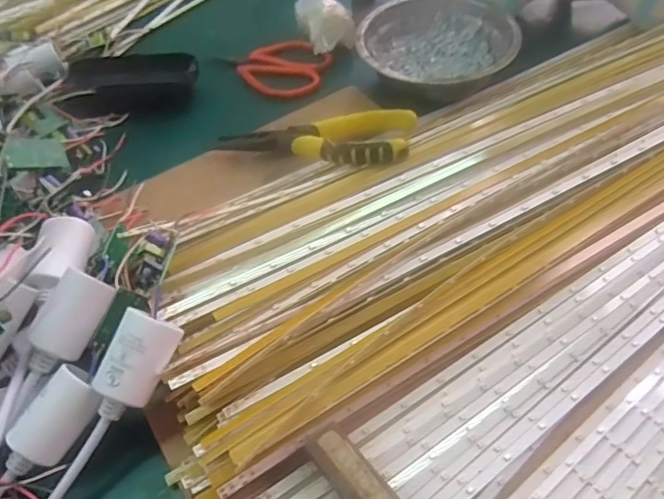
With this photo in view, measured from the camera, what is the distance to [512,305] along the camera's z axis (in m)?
0.30

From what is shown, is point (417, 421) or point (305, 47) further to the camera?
point (305, 47)

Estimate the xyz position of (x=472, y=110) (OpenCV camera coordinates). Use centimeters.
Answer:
(10.5, -10.2, 40.3)

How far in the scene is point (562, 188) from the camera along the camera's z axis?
0.33 meters

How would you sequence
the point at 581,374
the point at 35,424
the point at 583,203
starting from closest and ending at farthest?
1. the point at 35,424
2. the point at 581,374
3. the point at 583,203

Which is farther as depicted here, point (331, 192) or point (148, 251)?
point (331, 192)

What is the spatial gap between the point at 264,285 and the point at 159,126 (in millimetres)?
220

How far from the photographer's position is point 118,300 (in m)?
0.29

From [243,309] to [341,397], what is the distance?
74 mm

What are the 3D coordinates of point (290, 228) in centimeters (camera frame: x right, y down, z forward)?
(-2.5, -1.2, 32.5)

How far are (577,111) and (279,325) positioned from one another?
253 mm

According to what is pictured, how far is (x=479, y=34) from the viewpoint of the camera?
18.26 inches

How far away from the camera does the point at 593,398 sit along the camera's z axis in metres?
0.27

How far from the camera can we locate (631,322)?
0.963 ft

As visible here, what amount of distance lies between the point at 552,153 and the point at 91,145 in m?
0.33

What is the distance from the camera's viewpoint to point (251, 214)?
1.158 ft

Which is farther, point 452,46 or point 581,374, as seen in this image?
point 452,46

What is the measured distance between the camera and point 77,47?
1.637 ft

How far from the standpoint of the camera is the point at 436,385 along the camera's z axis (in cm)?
28.4

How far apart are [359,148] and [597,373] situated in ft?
0.65

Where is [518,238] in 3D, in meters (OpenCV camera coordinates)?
(0.112, -0.006, 0.316)

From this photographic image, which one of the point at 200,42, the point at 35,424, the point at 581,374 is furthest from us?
the point at 200,42
